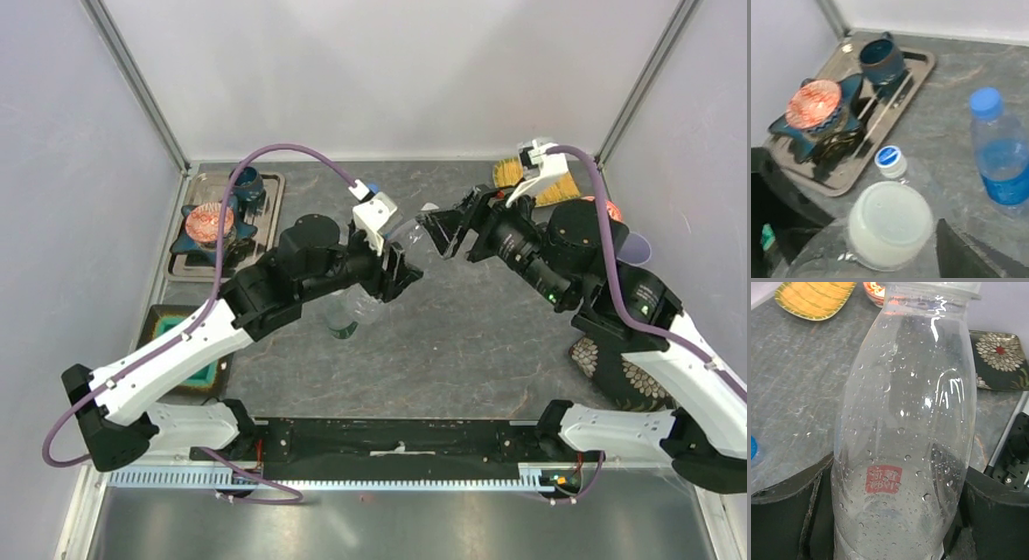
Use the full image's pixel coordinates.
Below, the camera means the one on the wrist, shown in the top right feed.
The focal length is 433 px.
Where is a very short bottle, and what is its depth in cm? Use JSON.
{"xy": [890, 163], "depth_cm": 47.0}
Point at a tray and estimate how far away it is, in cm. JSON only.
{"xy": [907, 86], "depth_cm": 82.6}
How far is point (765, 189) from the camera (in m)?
0.240
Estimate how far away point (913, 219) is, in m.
0.179
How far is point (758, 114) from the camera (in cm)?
94.6
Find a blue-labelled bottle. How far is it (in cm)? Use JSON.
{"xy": [1000, 156], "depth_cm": 49.0}
